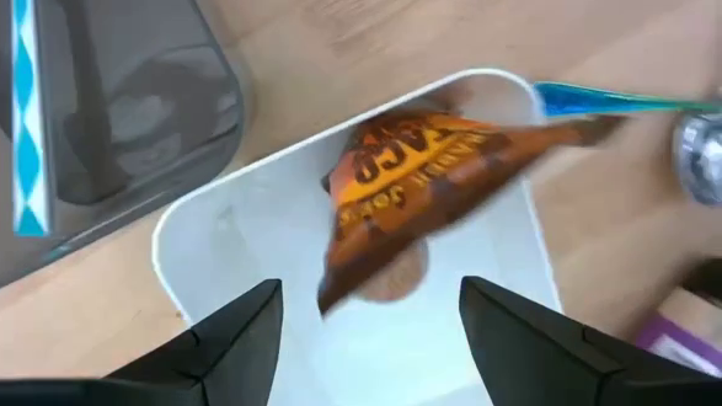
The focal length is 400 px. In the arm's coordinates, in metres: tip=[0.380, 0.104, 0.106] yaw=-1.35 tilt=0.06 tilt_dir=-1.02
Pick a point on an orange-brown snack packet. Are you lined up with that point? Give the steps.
Orange-brown snack packet: at (417, 180)
Where the gripper would land: (338, 191)
Offset right in the picture ~ 0.013 m
Offset up in the picture ~ 0.030 m
Picture right, in the arm's axes = (cos(yaw), sin(yaw)) = (cos(-1.35), sin(-1.35)) = (0.219, -0.976)
Picture up, in the arm's axes = (-sin(yaw), cos(yaw)) = (0.976, 0.219)
Move = offset right * picture right + offset up * picture up = 0.013 * (0.219, -0.976) + 0.030 * (0.976, 0.219) = (0.032, -0.006) m
Target = tip + move = (0.380, 0.104) + (0.032, -0.006) = (0.412, 0.098) m
Distance to move = sqrt(0.032**2 + (-0.006)**2) = 0.033 m
Lined up (within 0.02 m)? 0.033 >= 0.02, so no
